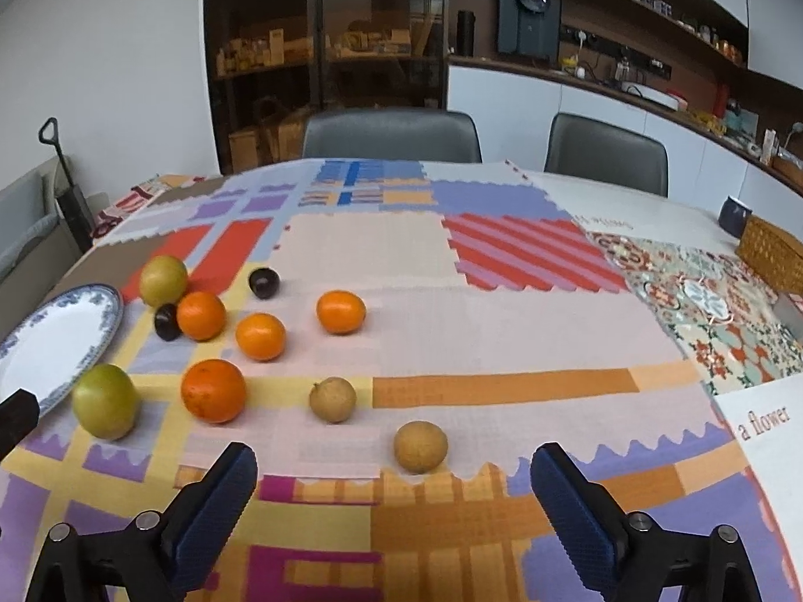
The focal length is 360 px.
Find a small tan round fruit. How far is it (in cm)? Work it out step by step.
Location: (422, 446)
Edges: (393, 447), (448, 447)
Span in the image = 448 - 393 = 55 px
Physical span ≈ 2.7 cm
Distance = focal length * physical span / span in the image = 360 * 2.7 / 55 = 17.7 cm
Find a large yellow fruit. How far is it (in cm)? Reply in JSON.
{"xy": [163, 280], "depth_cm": 26.2}
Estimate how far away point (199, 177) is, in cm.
132.2
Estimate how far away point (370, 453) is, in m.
0.189
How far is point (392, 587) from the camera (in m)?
0.135
